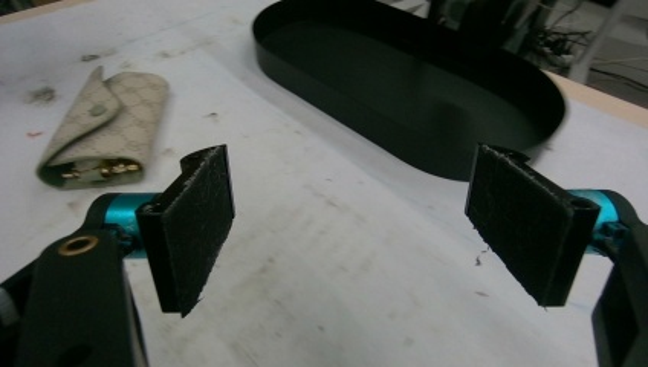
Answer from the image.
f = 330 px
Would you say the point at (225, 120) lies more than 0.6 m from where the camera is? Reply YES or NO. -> NO.
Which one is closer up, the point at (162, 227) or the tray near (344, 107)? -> The point at (162, 227).
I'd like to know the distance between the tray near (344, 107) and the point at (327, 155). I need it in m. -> 0.042 m.
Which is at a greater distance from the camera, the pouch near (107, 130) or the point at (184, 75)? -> The point at (184, 75).
